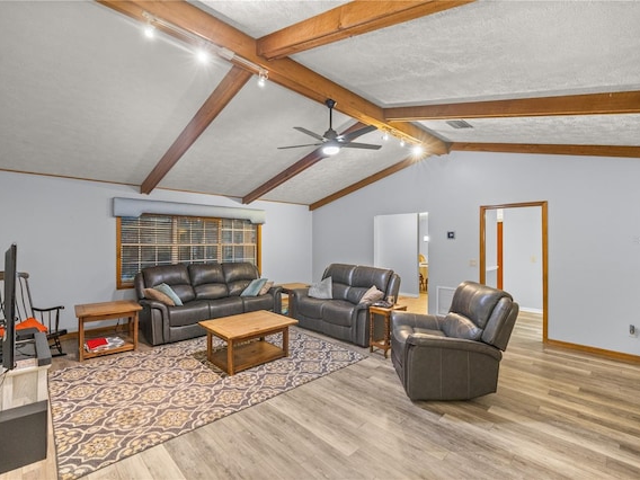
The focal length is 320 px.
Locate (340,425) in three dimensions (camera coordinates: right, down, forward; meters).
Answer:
(0.16, 1.45, 2.51)

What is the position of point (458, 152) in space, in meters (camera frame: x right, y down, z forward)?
(2.37, -1.51, 5.56)

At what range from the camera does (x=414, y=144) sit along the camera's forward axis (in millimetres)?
5070

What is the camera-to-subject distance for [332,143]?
11.8 ft

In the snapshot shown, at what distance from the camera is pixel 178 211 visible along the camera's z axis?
18.5 feet

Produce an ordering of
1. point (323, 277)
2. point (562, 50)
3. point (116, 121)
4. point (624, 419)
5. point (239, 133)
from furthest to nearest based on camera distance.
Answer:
point (323, 277)
point (239, 133)
point (116, 121)
point (624, 419)
point (562, 50)

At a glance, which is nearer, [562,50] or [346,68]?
[562,50]

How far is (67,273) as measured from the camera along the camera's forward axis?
458cm

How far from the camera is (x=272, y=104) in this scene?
12.3 ft

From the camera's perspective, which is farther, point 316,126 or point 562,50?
point 316,126

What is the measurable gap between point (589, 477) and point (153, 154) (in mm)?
5351

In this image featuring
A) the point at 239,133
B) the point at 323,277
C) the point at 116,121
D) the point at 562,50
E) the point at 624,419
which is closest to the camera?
the point at 562,50

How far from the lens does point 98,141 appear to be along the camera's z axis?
3867mm

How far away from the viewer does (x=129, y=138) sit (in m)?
3.91

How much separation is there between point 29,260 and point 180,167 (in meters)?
2.39

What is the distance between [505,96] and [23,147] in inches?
210

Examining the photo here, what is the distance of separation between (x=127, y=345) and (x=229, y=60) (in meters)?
3.65

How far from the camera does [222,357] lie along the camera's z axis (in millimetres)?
3787

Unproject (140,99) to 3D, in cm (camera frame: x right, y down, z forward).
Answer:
(-186, -145, 325)

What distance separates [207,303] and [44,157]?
2.84 meters

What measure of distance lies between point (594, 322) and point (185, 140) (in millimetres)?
5756

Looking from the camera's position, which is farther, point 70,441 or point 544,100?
point 544,100

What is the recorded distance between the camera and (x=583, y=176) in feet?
14.2
